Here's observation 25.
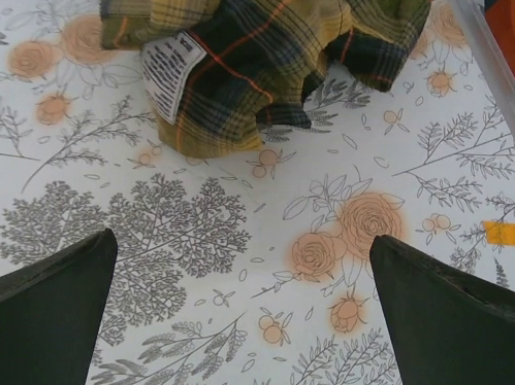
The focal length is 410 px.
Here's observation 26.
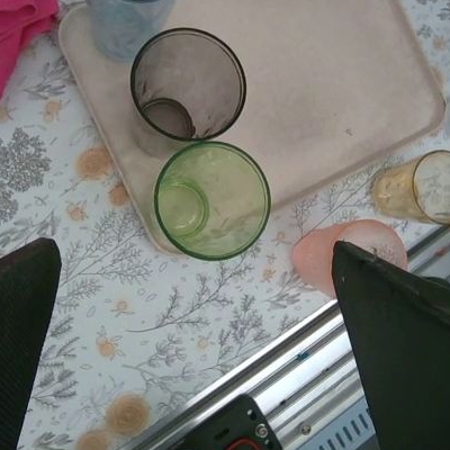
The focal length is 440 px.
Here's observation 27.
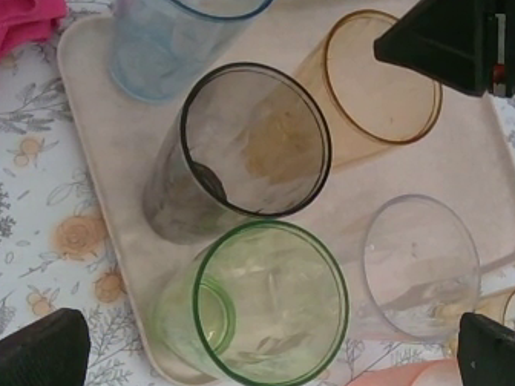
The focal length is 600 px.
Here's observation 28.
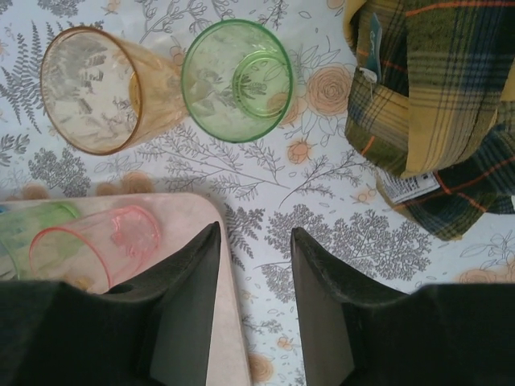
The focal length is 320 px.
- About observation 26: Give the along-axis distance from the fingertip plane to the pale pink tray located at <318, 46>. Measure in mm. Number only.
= 363
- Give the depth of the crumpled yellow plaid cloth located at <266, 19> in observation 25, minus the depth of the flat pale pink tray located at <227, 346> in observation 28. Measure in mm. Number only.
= -147
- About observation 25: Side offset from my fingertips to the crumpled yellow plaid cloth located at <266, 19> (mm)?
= right: 11
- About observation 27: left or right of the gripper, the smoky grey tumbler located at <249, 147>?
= left
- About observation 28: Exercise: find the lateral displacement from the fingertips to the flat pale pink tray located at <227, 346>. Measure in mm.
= left: 34
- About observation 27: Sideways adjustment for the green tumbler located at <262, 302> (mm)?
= left: 5
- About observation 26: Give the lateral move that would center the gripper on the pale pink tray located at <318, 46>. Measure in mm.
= right: 138
